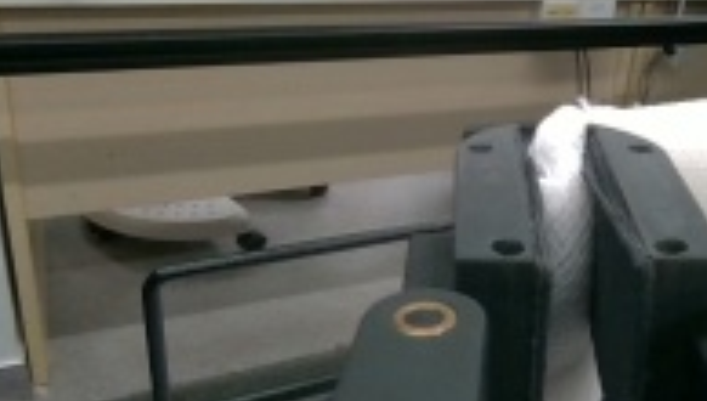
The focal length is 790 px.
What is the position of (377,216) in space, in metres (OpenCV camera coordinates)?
(0.069, 0.041, 2.073)

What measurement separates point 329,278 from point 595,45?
881 mm

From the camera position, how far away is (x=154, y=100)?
4.428ft

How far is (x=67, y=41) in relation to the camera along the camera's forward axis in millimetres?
921

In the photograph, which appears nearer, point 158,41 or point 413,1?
point 158,41

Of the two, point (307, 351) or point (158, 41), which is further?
point (307, 351)

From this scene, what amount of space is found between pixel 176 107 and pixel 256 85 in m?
0.14

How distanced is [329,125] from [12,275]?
57.3 cm

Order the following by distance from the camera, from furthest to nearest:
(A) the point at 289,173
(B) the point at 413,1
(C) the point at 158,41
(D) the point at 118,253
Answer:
(D) the point at 118,253 > (A) the point at 289,173 > (B) the point at 413,1 > (C) the point at 158,41

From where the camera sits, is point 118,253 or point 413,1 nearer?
point 413,1

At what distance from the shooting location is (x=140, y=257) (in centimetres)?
187.7

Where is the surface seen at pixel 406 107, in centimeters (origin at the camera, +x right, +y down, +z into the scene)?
(10.5, -17.8, 150.5)

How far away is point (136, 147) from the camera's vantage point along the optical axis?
1375mm

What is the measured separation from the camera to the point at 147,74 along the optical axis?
4.346 ft

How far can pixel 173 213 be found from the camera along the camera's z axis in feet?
6.08

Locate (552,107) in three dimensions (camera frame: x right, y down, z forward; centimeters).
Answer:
(41.8, -19.4, 161.2)

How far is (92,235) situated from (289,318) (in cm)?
56.0

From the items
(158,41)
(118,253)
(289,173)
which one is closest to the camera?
(158,41)

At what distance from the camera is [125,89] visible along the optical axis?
1326mm

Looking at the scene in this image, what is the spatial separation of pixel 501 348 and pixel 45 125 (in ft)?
4.37

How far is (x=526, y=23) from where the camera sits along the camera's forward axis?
111.4 centimetres

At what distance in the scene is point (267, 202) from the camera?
6.976 ft

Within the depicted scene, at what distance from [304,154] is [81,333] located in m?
0.56
